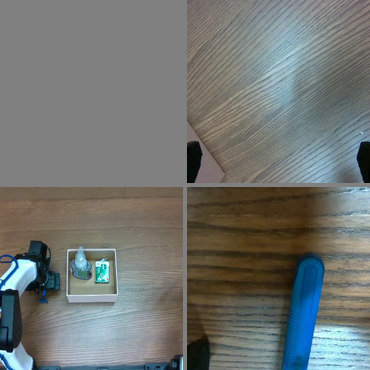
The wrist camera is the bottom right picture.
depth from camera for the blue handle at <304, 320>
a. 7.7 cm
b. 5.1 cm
a.
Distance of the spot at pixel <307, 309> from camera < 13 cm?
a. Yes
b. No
a.
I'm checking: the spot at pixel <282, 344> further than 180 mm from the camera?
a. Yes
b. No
b.
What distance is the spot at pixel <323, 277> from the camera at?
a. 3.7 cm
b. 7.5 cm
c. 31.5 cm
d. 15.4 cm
b.
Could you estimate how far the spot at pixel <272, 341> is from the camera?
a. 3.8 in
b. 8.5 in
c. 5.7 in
a.
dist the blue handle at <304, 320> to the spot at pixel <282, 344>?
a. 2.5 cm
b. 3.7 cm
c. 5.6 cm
a.
